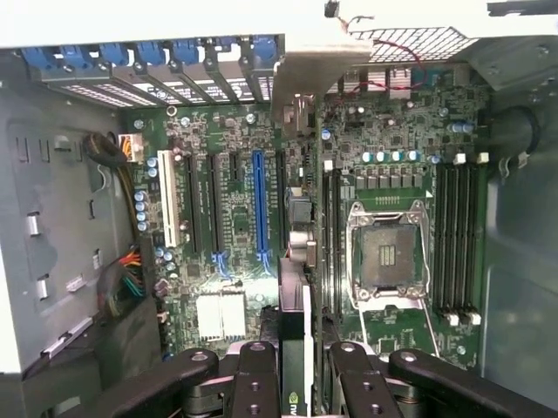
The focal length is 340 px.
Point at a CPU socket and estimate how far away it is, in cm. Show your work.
Pixel: (386, 243)
Edges: (386, 212), (388, 304)
Span in the image = √((388 − 386)² + (304 − 212)²) = 92 px
True span ≈ 8.5 cm
Distance = focal length × true span / span in the image = 340 × 8.5 / 92 = 31.4 cm
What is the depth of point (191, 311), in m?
0.328
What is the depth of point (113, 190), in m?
0.292
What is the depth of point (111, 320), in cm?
25.0
